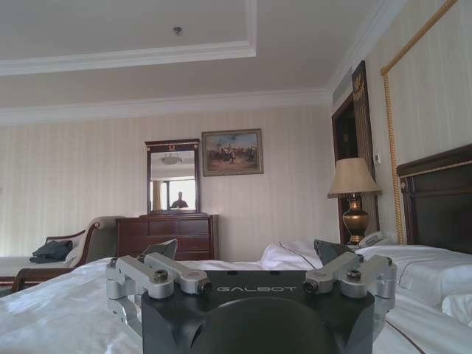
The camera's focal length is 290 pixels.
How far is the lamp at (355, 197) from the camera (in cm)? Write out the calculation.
True size ≈ 58.2 cm
Endpoints: (339, 160), (367, 224)
Size in the image = √((367 − 339)² + (224 − 160)²) = 70 px
Depth = focal length × true size ÷ size in the image = 290 × 58.2 ÷ 70 = 241.1 cm
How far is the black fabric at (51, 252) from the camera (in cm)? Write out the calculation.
True size ≈ 23.2 cm
Endpoints: (50, 242), (52, 261)
Size in the image = √((52 − 50)² + (261 − 242)²) = 19 px
Depth = focal length × true size ÷ size in the image = 290 × 23.2 ÷ 19 = 354.1 cm
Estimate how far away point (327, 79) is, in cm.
357.0
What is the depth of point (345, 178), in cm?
238.1
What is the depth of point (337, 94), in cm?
353.0
